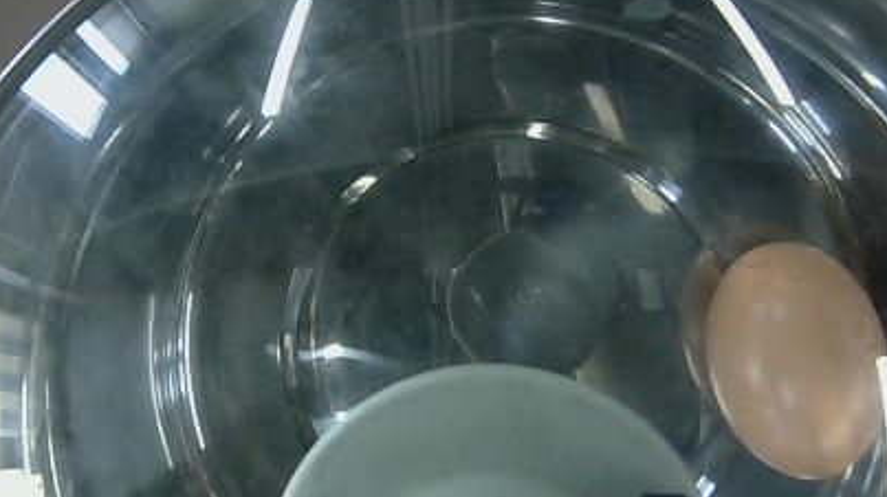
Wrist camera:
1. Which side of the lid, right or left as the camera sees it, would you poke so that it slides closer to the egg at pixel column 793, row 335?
left
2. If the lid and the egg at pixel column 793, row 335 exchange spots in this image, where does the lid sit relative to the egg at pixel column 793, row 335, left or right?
right
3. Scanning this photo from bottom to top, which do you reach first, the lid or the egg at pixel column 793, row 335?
the egg
